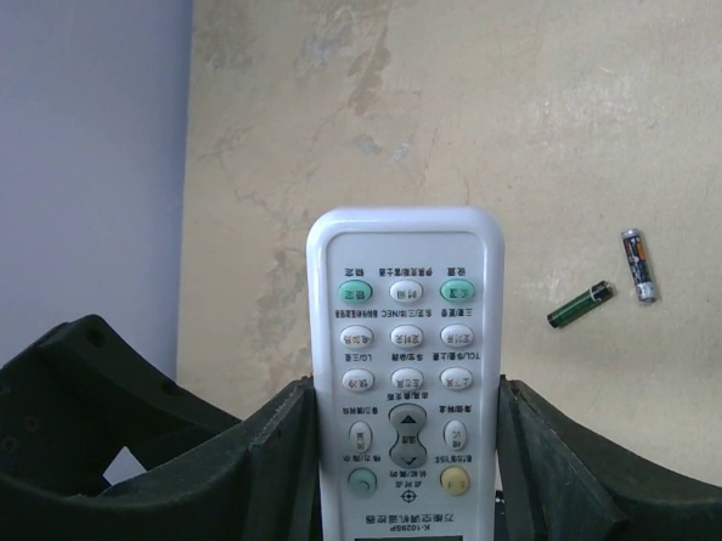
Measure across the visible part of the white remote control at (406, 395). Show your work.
Actual size ≈ 4.6 cm
Endpoints: (316, 395), (496, 395)
Size in pixels = 496 − 316 = 180 px
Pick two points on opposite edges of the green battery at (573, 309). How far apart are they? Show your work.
Actual size ≈ 4.4 cm
Endpoints: (550, 324), (611, 286)
Size in pixels = √((611 − 550)² + (324 − 286)²) = 72 px
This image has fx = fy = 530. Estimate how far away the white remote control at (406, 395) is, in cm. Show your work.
Distance = focal length × actual size / size in pixels = 530 × 4.6 / 180 = 13.5 cm
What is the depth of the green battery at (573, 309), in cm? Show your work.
Distance = focal length × actual size / size in pixels = 530 × 4.4 / 72 = 32.4 cm
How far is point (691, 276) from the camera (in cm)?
29.5
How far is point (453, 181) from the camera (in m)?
0.392
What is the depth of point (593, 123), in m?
0.331
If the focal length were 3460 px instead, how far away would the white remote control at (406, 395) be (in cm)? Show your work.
Distance = focal length × actual size / size in pixels = 3460 × 4.6 / 180 = 88.4 cm
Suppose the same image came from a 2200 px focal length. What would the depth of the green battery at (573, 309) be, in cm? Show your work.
Distance = focal length × actual size / size in pixels = 2200 × 4.4 / 72 = 134.4 cm
